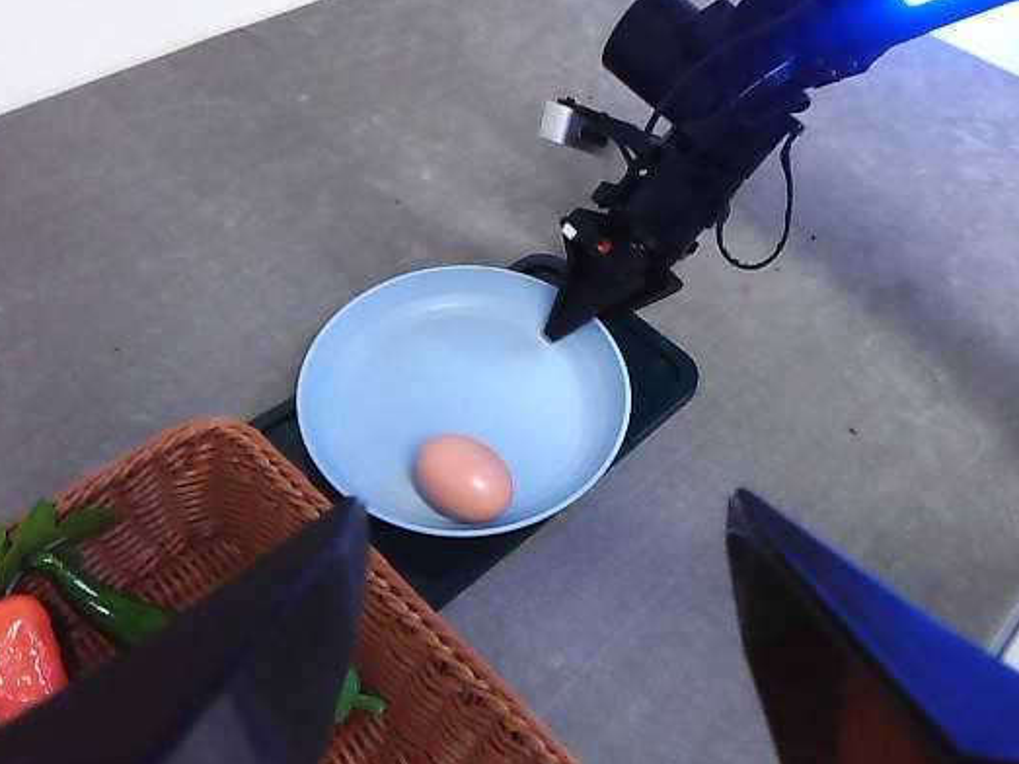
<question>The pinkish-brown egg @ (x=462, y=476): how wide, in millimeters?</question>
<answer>62 millimeters</answer>
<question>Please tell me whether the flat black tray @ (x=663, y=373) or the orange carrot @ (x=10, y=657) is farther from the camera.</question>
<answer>the flat black tray</answer>
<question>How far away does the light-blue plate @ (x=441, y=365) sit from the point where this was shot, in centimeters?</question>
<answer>58.9 centimeters</answer>
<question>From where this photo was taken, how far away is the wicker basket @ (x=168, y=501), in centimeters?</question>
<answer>46.6 centimeters</answer>
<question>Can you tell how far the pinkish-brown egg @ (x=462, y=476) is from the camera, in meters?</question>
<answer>0.493 meters</answer>
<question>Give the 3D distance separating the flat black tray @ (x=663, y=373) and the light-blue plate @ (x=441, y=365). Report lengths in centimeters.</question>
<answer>15.0 centimeters</answer>
